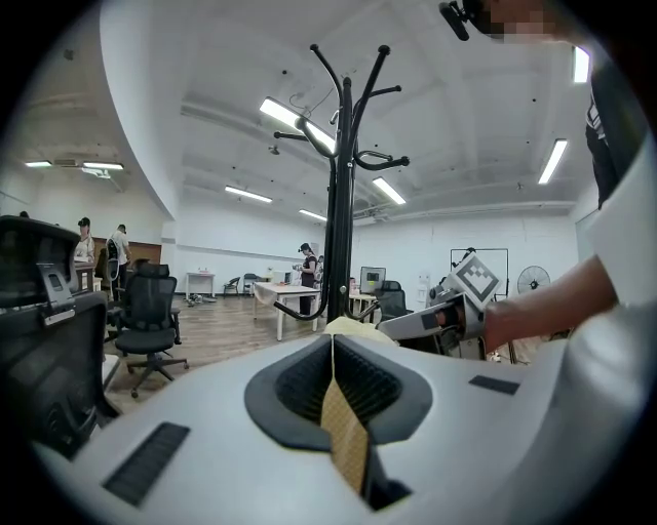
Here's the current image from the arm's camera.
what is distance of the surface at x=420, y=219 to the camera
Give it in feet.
~13.4 ft
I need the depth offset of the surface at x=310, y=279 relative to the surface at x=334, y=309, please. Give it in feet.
~9.1 ft
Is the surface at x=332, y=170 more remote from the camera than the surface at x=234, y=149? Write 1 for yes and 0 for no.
0
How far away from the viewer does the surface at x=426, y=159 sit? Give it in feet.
~8.8 ft
